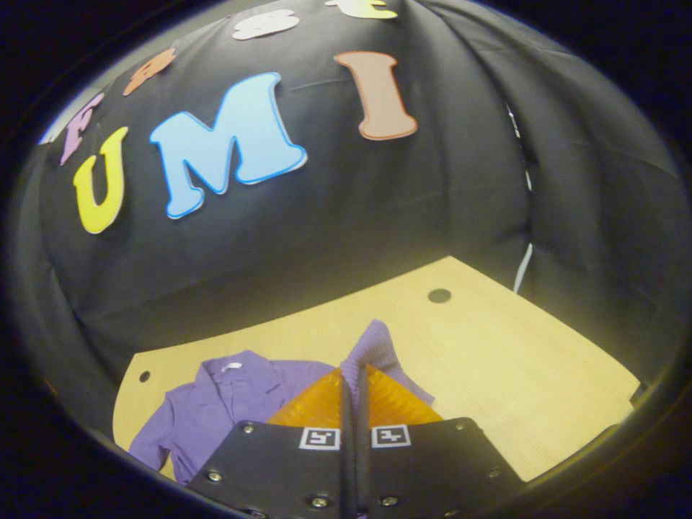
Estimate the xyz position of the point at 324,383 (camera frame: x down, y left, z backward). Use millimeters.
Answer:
(80, 13, -112)

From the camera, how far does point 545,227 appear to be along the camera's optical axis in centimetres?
45.3

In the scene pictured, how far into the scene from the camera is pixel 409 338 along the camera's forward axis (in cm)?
39.8

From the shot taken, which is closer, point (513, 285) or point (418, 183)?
point (418, 183)

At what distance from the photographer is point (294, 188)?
0.462m

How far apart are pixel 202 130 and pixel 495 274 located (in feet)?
2.999

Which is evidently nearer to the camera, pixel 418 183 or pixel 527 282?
pixel 418 183

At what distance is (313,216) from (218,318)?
1.330 ft

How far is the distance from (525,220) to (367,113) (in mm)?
534

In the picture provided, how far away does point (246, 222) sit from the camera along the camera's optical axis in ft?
1.540

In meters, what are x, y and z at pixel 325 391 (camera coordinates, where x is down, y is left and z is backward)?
(0.080, 0.012, -0.104)

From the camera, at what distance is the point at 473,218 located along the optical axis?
55.3cm

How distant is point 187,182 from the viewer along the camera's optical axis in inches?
15.97

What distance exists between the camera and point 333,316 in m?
0.521

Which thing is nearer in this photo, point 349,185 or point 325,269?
point 349,185

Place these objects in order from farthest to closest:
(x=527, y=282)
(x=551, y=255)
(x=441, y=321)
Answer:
(x=527, y=282), (x=551, y=255), (x=441, y=321)

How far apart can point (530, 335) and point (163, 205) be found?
0.845m

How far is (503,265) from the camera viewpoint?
592mm

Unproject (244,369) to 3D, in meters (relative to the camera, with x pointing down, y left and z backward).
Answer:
(0.249, 0.208, -0.383)

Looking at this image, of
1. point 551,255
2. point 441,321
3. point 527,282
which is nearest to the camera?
point 441,321

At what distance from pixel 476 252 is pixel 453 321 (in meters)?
0.303

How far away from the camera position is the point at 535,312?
1.099 feet

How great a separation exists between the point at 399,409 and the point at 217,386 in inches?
17.72
